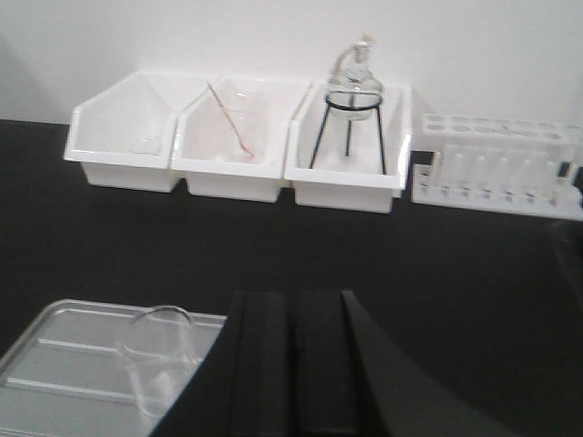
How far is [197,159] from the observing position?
0.621 meters

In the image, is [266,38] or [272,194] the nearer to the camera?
[272,194]

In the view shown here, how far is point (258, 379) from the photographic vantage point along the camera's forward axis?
0.081 m

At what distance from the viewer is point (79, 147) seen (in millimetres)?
656

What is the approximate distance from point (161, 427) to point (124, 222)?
58.0cm

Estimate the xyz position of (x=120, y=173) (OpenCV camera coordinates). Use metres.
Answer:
(-0.243, -0.065, 0.665)

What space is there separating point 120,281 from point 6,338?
11.5 centimetres

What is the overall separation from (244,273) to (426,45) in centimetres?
43.9

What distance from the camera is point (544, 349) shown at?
1.414 ft

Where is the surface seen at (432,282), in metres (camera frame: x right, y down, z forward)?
(0.152, 0.069, 0.508)

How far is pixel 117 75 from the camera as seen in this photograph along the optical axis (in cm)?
81.7

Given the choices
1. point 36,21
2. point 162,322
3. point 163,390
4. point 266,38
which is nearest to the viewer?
point 163,390

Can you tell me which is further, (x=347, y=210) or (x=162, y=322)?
(x=347, y=210)

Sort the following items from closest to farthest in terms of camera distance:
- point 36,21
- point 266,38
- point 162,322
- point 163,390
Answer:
1. point 163,390
2. point 162,322
3. point 266,38
4. point 36,21

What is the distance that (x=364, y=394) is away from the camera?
78 millimetres

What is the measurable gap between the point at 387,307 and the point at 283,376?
41.1cm

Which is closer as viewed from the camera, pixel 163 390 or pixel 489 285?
pixel 163 390

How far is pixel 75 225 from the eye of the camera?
612 mm

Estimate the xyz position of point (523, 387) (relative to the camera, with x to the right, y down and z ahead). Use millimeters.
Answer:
(194, 141, 398)

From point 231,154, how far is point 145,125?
0.575 feet

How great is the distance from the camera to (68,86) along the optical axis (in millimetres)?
848

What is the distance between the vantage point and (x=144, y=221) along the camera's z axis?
24.24 inches

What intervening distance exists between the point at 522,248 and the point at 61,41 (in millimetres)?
789
